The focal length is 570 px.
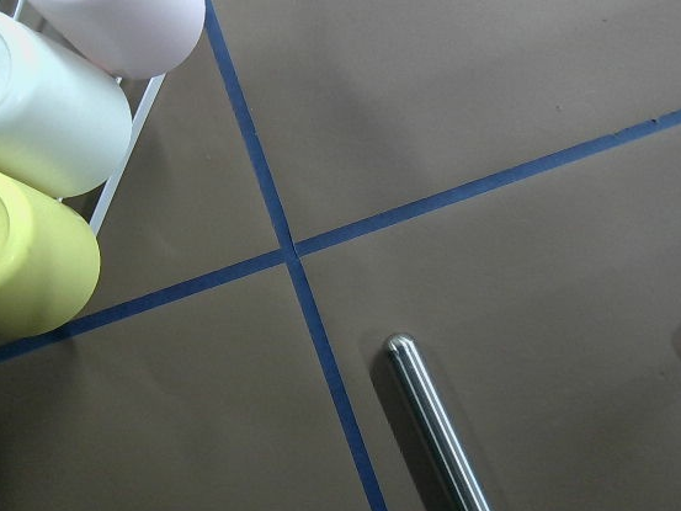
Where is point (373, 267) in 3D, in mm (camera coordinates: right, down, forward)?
(22, 8, 383)

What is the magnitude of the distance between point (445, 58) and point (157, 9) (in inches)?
7.98

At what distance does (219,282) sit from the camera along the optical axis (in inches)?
15.09

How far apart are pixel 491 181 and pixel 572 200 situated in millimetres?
56

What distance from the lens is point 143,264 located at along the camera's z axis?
384 millimetres

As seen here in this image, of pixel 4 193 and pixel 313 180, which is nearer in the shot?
pixel 4 193

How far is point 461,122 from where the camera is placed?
1.280ft

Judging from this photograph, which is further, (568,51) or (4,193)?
(568,51)

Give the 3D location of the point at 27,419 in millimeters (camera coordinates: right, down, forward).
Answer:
(-204, 107, 376)

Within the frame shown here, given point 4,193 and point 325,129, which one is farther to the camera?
point 325,129

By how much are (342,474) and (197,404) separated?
0.345 ft

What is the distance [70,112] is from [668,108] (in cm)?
37.5

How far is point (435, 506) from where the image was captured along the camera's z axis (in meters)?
0.371

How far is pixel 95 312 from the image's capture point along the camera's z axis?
1.252 ft

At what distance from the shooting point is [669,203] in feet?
1.267

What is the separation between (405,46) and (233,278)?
0.653 feet

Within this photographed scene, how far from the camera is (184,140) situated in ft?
1.277

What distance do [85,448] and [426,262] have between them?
254 millimetres

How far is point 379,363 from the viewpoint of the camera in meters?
0.379

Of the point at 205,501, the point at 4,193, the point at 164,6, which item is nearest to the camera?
the point at 4,193

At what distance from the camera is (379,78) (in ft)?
1.286

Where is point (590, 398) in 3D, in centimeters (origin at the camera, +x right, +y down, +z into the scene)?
(16.5, 9.5, 37.7)

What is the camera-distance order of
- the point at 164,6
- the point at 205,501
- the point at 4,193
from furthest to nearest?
1. the point at 205,501
2. the point at 164,6
3. the point at 4,193
